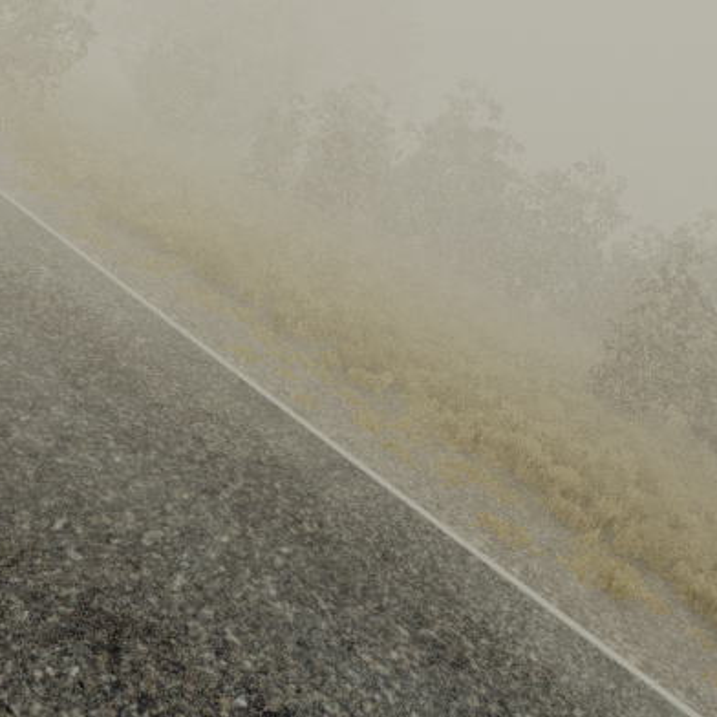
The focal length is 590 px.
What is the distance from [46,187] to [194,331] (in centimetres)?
524

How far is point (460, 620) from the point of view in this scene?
216 inches

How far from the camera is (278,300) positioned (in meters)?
11.5

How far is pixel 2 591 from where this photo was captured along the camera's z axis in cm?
393

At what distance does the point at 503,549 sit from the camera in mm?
7336

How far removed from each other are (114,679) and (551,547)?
5763 mm

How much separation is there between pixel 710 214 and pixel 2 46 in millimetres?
23892

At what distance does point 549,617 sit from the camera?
6212 mm

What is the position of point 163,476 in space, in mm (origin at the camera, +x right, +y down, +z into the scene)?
(-1678, 994, 5468)

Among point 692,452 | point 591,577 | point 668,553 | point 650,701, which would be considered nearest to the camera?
point 650,701

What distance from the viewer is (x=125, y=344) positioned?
7.33 meters

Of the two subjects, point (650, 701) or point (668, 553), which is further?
point (668, 553)

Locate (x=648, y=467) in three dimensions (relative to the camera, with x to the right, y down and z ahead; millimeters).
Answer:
(5826, 2130, 11543)

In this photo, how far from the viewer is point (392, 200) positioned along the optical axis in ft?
84.5

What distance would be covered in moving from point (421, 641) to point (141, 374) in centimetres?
407

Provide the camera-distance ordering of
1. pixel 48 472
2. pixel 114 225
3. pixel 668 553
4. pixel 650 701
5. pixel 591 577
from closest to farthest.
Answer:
pixel 48 472, pixel 650 701, pixel 591 577, pixel 668 553, pixel 114 225

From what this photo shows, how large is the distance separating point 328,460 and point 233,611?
269 centimetres

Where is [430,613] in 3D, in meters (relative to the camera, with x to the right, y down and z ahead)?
(0.66, 2.21, 5.40)

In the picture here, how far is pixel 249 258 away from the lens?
44.5ft

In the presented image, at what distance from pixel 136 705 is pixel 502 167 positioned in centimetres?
2330

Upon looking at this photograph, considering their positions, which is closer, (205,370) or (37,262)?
(205,370)

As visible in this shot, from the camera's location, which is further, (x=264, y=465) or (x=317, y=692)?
(x=264, y=465)

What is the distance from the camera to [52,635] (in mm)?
3820
